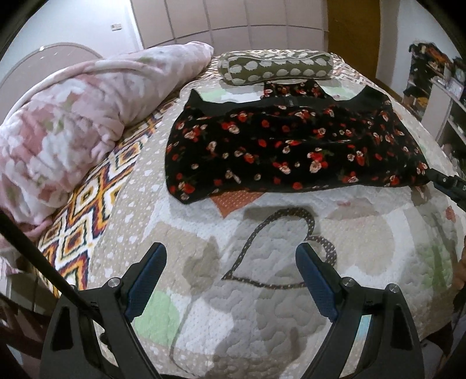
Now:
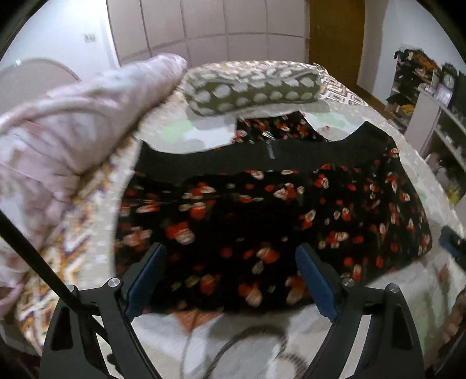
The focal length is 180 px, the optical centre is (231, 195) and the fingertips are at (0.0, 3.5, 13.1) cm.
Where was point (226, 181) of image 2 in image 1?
[259, 111]
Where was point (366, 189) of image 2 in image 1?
[364, 122]
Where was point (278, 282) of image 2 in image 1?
[301, 160]
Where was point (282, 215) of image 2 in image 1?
[301, 126]
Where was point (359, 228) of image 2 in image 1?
[359, 139]
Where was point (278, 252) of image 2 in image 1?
[299, 141]
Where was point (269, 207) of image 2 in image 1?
[291, 120]
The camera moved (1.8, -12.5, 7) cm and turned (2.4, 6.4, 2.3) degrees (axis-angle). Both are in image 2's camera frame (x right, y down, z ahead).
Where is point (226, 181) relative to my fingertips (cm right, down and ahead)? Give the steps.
In image 1: (259, 111)
Lens distortion: too large to triangulate
Depth by eye ≈ 24.1 cm
Right of the camera = (x − centre x) × depth ÷ focal length = (226 − 231) × 24.1 ÷ 180 = -0.7 cm
Down from the camera = (y − centre y) × depth ÷ focal length = (181 − 195) × 24.1 ÷ 180 = -1.9 cm
Offset = (right, down, depth) − fingertips = (-0.7, -1.9, 24.1) − (0.0, 3.5, 13.1) = (-0.7, -5.4, 11.0) cm
Would closing now pinch that exact spot? no
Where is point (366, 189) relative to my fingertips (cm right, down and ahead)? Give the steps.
In image 1: (364, 122)
Lens distortion: too large to triangulate
Depth by eye ≈ 20.7 cm
Right of the camera ≈ 19.5 cm
Down from the camera ≈ -0.9 cm
Offset = (right, down, depth) − fingertips = (19.5, -0.9, 20.7) − (0.0, 3.5, 13.1) = (19.5, -4.4, 7.6) cm
Would closing now pinch that exact spot? no
